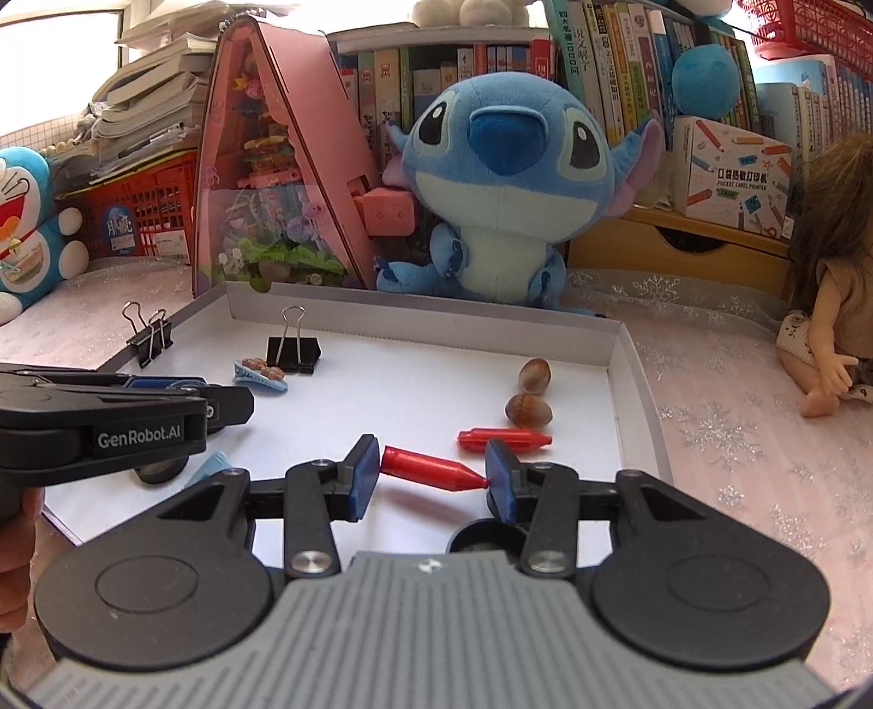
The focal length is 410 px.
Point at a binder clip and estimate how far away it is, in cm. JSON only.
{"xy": [150, 338], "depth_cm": 22.2}
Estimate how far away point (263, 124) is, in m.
0.258
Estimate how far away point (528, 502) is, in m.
0.087
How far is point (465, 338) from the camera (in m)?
0.262
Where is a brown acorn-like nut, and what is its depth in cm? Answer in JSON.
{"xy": [525, 409], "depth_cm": 19.5}
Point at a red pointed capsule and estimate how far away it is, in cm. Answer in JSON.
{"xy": [453, 476], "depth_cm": 14.3}
